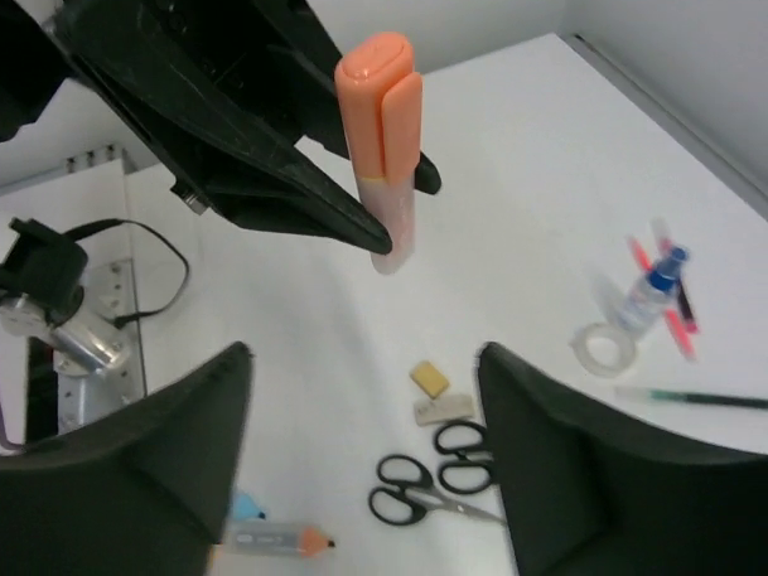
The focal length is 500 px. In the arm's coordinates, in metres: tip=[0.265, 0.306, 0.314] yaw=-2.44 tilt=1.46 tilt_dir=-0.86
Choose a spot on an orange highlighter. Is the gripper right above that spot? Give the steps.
Orange highlighter: at (380, 85)
Going straight down, the gripper lands at: (411, 528)
Offset right in the image ≈ 0.012 m (measured parallel to the ground, though from here the point appears left of the landing spot)
Offset up in the image ≈ 0.045 m
Image right, in the arm's axes = (cos(yaw), sin(yaw)) = (cos(-2.44), sin(-2.44)) = (-0.764, -0.645)
Image up, in the arm's axes = (-sin(yaw), cos(yaw)) = (0.645, -0.764)
Move = offset right × image right + offset up × image up = 0.012 × (-0.764, -0.645) + 0.045 × (0.645, -0.764) = (0.020, -0.042) m
Goal = tip + move = (0.265, 0.306) + (0.020, -0.042) = (0.285, 0.264) m
Distance to move = √(0.020² + (-0.042)²) = 0.047 m
Lined up (within 0.02 m)? 0.047 ≥ 0.02, so no
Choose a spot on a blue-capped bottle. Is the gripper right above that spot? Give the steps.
Blue-capped bottle: at (651, 295)
Going straight down, the gripper lands at: (411, 528)
Offset right in the image ≈ 0.218 m
Offset up in the image ≈ 0.160 m
Image right, in the arm's axes = (cos(yaw), sin(yaw)) = (cos(-2.44), sin(-2.44)) = (-0.764, -0.645)
Image up, in the arm's axes = (-sin(yaw), cos(yaw)) = (0.645, -0.764)
Move = offset right × image right + offset up × image up = 0.218 × (-0.764, -0.645) + 0.160 × (0.645, -0.764) = (-0.063, -0.263) m
Goal = tip + move = (0.265, 0.306) + (-0.063, -0.263) = (0.202, 0.043) m
Distance to move = √((-0.063)² + (-0.263)²) = 0.270 m
Lined up (within 0.02 m)? 0.270 ≥ 0.02, so no
